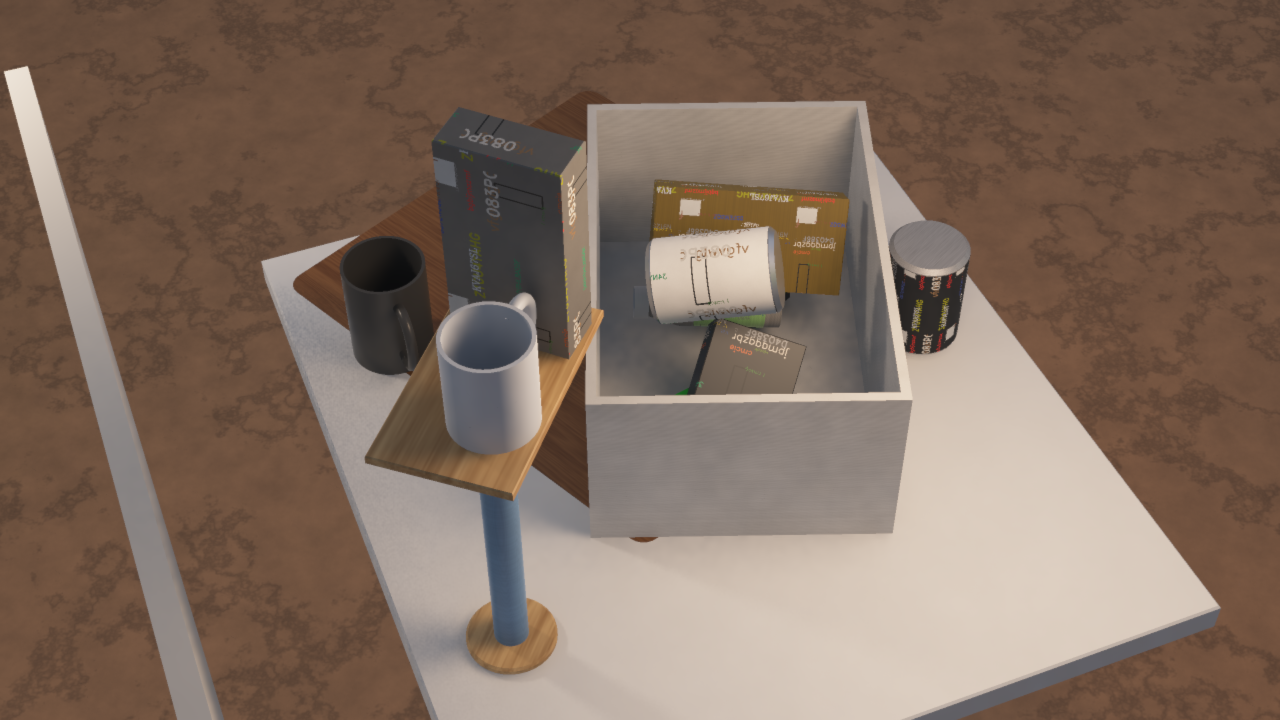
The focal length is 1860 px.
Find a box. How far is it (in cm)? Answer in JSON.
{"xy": [745, 362], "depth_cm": 160.1}
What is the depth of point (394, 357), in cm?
171.5
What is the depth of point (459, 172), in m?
1.228
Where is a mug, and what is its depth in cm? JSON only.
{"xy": [492, 395], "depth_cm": 121.3}
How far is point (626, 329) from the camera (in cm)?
176.7
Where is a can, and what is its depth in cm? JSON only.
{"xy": [929, 283], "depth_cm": 167.4}
